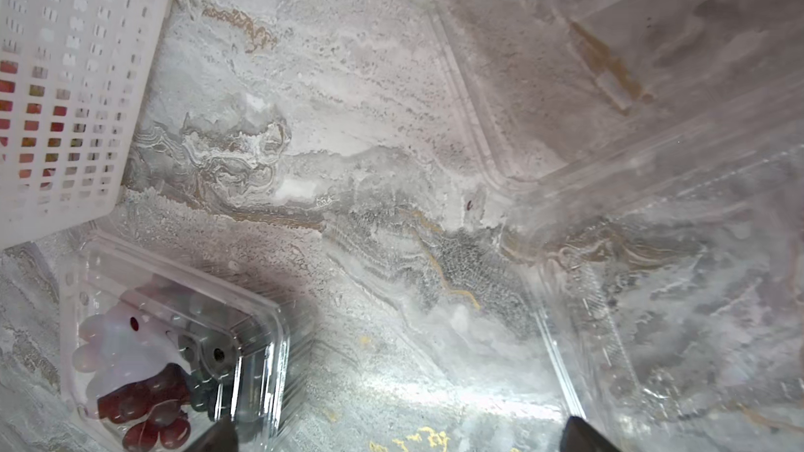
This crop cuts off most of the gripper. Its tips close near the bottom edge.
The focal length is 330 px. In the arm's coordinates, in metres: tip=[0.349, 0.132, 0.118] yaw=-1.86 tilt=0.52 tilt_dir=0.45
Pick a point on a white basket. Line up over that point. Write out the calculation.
White basket: pixel (68, 19)
Where the gripper would land: (461, 325)
Offset right in the picture ≈ -0.213 m
Offset up in the picture ≈ 0.162 m
Picture right, in the arm's axes = (cos(yaw), sin(yaw)) = (cos(-1.86), sin(-1.86)) = (-0.285, -0.958)
Picture up, in the arm's axes = (-sin(yaw), cos(yaw)) = (0.958, -0.285)
Move = offset right × picture right + offset up × picture up = -0.213 × (-0.285, -0.958) + 0.162 × (0.958, -0.285) = (0.216, 0.158) m
New position = tip + move = (0.349, 0.132) + (0.216, 0.158) = (0.565, 0.290) m
Length of the move = √(0.216² + 0.158²) = 0.268 m
Lined up before moving (within 0.02 m)? 0.268 ≥ 0.02, so no
